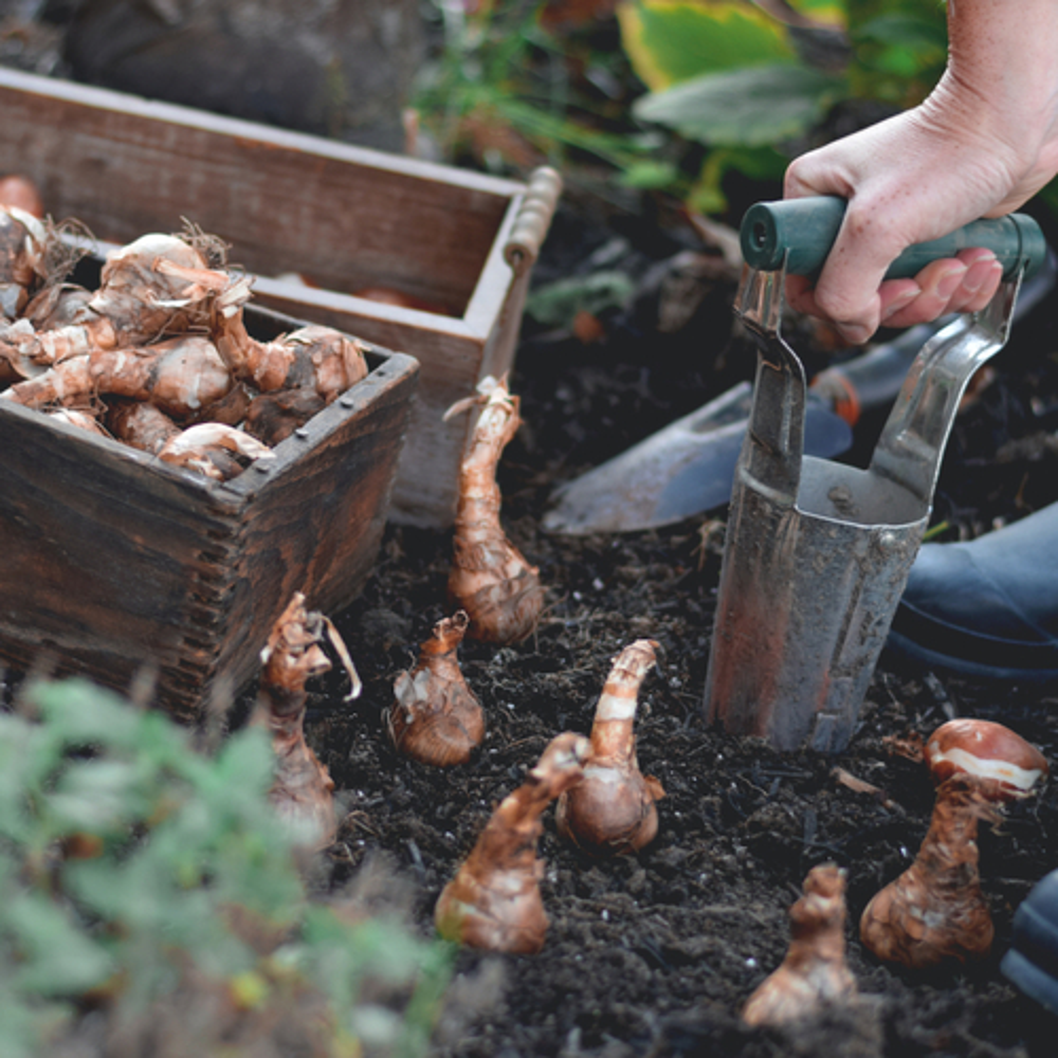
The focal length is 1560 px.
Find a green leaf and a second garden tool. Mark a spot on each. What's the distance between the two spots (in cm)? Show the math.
Green leaf: pixel (745, 104), depth ≈ 112.1 cm
Second garden tool: pixel (828, 508), depth ≈ 64.5 cm
Offset across the image ≈ 29.9 cm
Depth offset = 112.1 - 64.5 = 47.6 cm
Straight-line distance = √(offset across the image² + depth offset²) = √(29.9² + 47.6²) = 56.2 cm
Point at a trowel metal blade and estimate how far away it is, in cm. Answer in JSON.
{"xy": [678, 468], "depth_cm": 80.8}
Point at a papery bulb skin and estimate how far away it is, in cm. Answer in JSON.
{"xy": [483, 534], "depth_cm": 66.3}
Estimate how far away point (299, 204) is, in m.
0.853
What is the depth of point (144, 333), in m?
0.616
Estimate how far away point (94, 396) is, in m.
0.594
